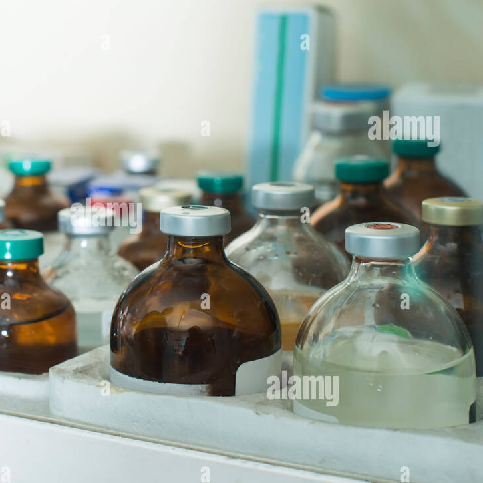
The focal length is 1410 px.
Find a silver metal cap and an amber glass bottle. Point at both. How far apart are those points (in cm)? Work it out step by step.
Silver metal cap: pixel (382, 240), depth ≈ 41.2 cm
Amber glass bottle: pixel (195, 317), depth ≈ 43.0 cm
Offset across the image ≈ 5.8 cm
Depth offset = 43.0 - 41.2 = 1.8 cm
Total distance = sqrt(offset across the image^2 + depth offset^2) = sqrt(5.8^2 + 1.8^2) = 6.1 cm
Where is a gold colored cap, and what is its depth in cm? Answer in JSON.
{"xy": [454, 211], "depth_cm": 44.5}
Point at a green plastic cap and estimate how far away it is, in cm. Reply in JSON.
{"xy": [12, 245], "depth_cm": 46.7}
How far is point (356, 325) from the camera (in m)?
0.420
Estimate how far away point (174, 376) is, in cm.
43.6
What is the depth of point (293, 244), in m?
0.494
